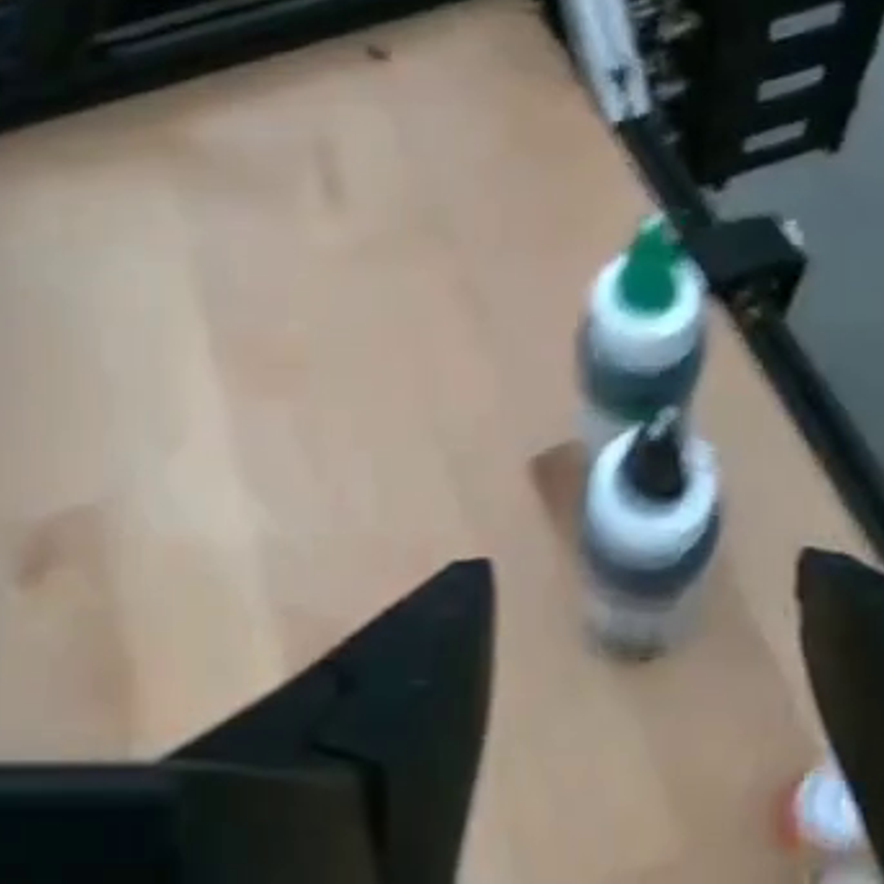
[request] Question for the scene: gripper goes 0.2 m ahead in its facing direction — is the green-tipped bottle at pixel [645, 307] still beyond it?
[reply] no
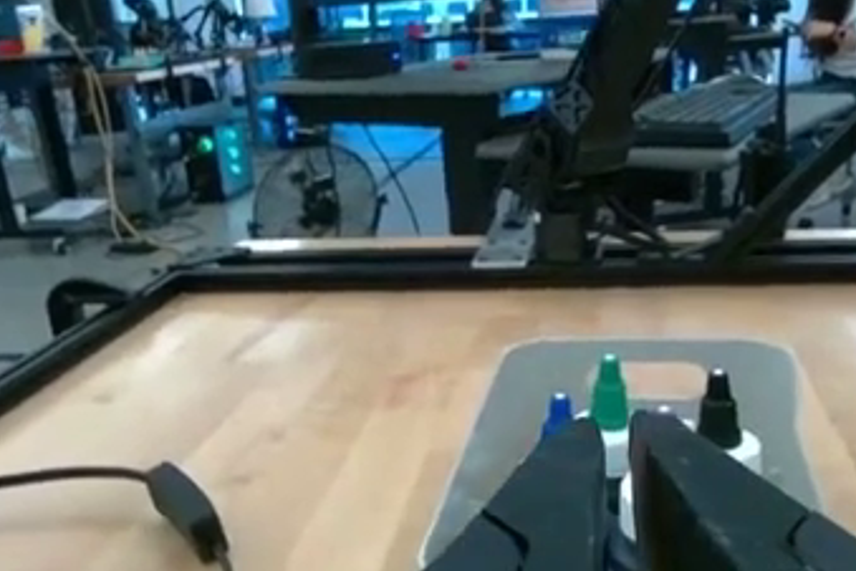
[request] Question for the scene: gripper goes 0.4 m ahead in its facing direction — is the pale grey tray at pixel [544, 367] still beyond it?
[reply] no
